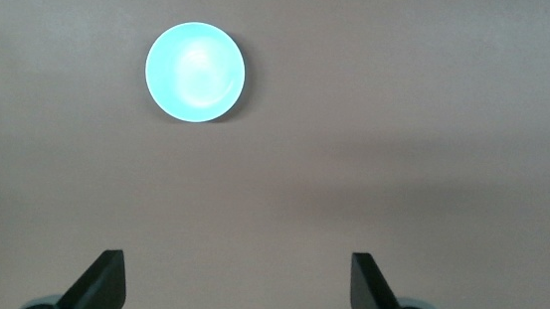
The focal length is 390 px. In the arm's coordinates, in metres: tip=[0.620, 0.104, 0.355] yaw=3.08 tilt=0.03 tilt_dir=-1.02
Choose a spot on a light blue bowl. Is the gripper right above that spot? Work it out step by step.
Light blue bowl: pixel (195, 66)
Going straight down, the gripper lands at: (260, 141)
Gap right in the picture: about -0.083 m
Gap up in the picture: about 0.101 m
Picture right, in the arm's axes = (cos(yaw), sin(yaw)) = (cos(3.08), sin(3.08)) = (-0.998, 0.062)
Picture up, in the arm's axes = (-sin(yaw), cos(yaw)) = (-0.062, -0.998)
Move = gap right * picture right + gap up * picture up = -0.083 * (-0.998, 0.062) + 0.101 * (-0.062, -0.998) = (0.077, -0.106) m
Target = tip + move = (0.620, 0.104) + (0.077, -0.106) = (0.697, -0.002) m
Distance to move = sqrt(0.077^2 + (-0.106)^2) = 0.131 m
Lined up (within 0.02 m)? 0.131 >= 0.02, so no
